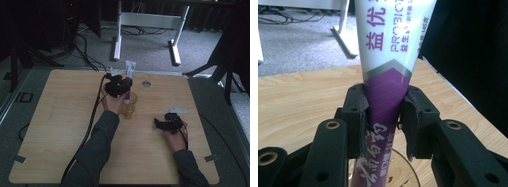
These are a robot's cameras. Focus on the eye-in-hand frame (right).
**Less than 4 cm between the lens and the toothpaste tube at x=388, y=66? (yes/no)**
no

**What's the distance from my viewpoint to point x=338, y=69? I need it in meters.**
Close to 0.380 m.

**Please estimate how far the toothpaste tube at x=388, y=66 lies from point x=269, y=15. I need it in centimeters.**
My estimate is 198.5 cm.

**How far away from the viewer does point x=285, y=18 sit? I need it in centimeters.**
Point x=285, y=18 sits about 161.0 cm away.

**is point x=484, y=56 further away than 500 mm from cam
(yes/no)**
yes

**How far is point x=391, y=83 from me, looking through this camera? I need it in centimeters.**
I'd say 8.6 cm.

